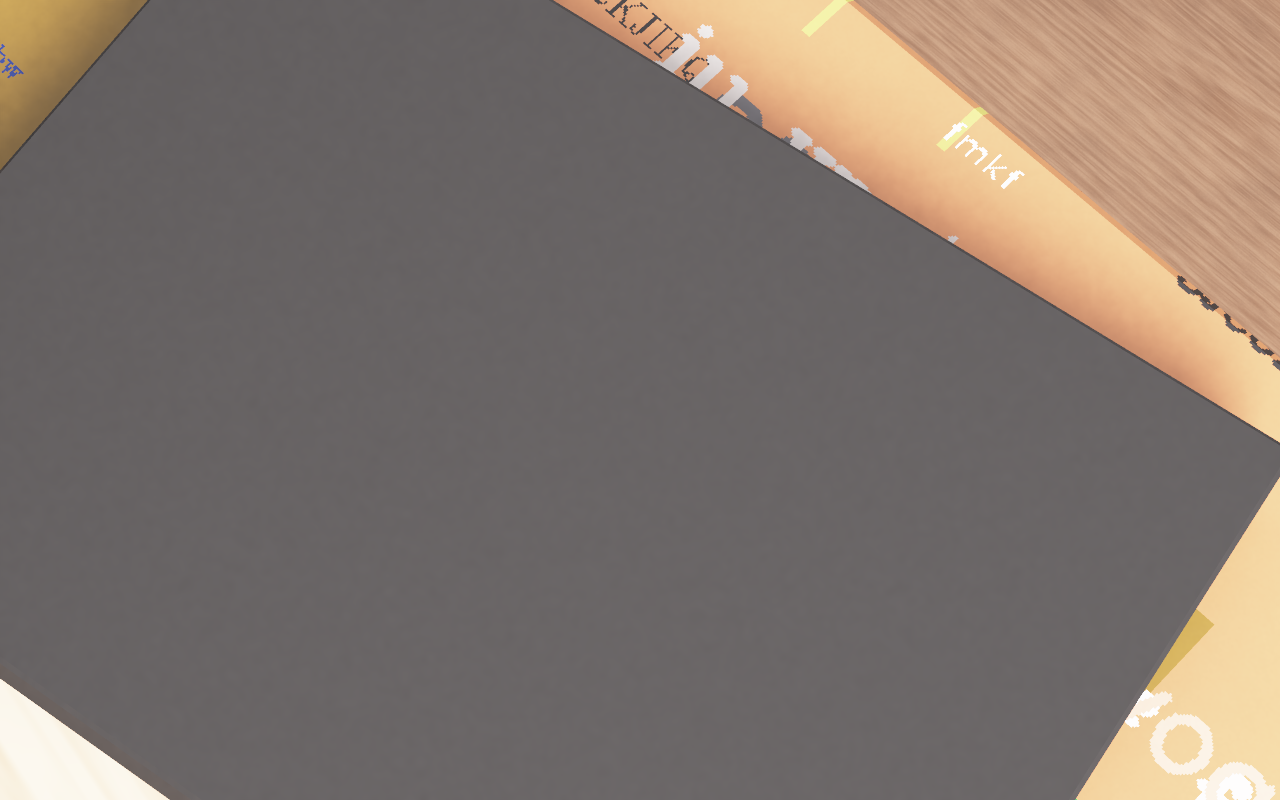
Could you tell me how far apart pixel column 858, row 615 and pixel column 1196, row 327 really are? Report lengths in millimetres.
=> The distance is about 89 mm.
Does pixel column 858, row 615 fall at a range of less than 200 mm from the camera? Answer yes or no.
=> No.
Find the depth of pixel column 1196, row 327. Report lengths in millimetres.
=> Estimated at 433 mm.
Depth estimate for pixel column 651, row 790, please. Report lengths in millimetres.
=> About 376 mm from the camera.
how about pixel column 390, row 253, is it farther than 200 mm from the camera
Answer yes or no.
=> Yes.
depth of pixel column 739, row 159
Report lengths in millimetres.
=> Around 414 mm.
